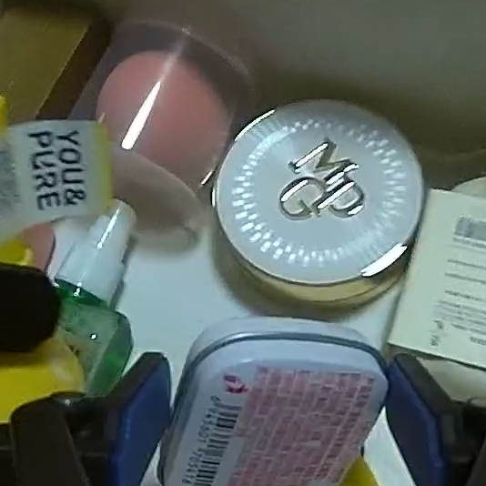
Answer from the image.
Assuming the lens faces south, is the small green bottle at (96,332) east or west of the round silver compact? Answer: east
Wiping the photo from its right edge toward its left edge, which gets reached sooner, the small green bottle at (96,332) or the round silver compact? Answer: the round silver compact
